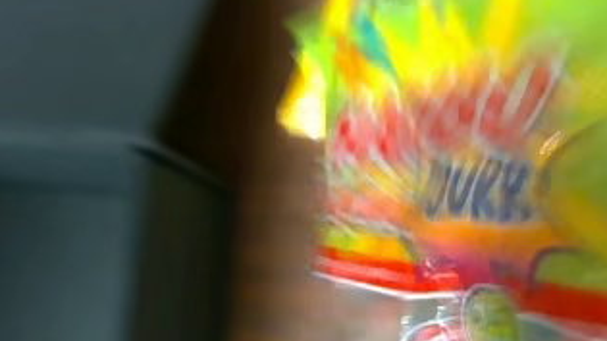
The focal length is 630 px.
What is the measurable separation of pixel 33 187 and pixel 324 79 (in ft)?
0.450

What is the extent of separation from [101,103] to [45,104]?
0.062ft

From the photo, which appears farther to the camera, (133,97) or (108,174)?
(108,174)

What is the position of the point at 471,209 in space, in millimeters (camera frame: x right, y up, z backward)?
(59, -13, -214)

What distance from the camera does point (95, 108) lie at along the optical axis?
20.1cm

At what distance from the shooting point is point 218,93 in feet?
0.912

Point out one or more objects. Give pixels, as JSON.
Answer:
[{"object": "bag", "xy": [492, 141]}]

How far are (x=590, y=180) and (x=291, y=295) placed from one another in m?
0.123

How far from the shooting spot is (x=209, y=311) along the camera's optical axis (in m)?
0.244

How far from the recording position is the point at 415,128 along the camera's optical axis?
225 mm

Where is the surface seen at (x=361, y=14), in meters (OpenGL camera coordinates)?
(0.023, 0.060, -0.244)

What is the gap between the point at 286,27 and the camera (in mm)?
277

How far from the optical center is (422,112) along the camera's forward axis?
22.5 centimetres

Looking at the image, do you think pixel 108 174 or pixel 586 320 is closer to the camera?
pixel 586 320

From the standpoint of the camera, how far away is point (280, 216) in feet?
0.855

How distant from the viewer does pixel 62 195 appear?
28.2cm

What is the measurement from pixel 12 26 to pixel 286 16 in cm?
10.7
